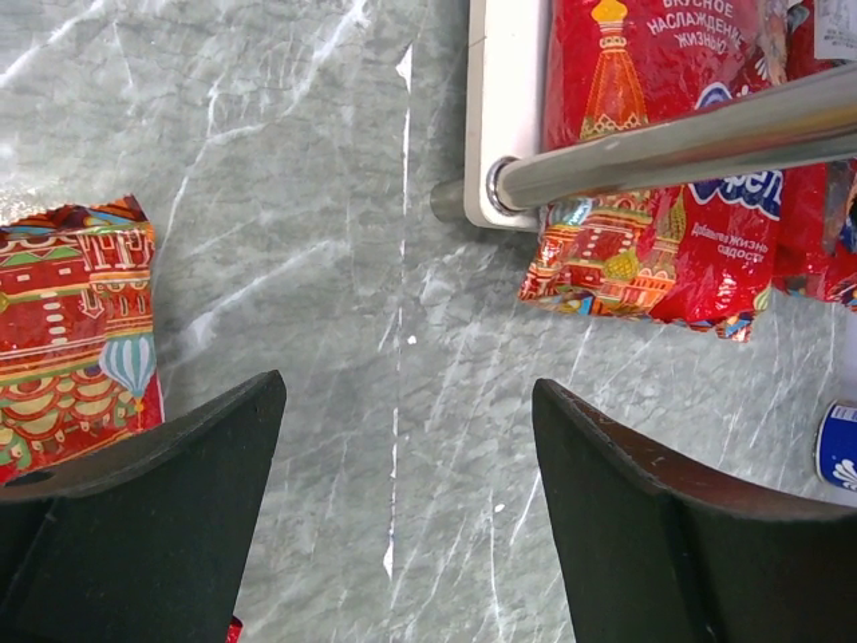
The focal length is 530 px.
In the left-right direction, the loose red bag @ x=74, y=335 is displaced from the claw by 12 cm to the left.
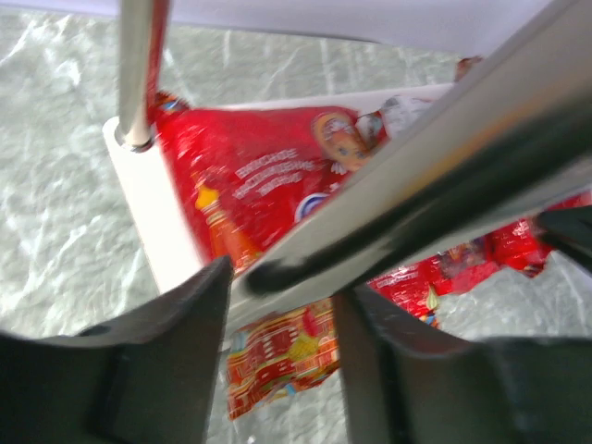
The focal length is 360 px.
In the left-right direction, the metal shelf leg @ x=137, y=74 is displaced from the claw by 9 cm to the left.
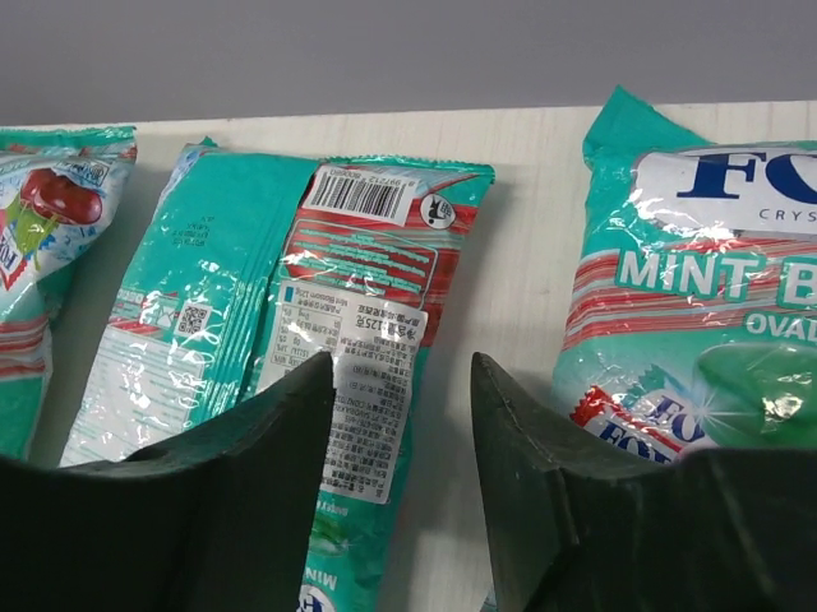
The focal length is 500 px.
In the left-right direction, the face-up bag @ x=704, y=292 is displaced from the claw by 8 cm to the right.
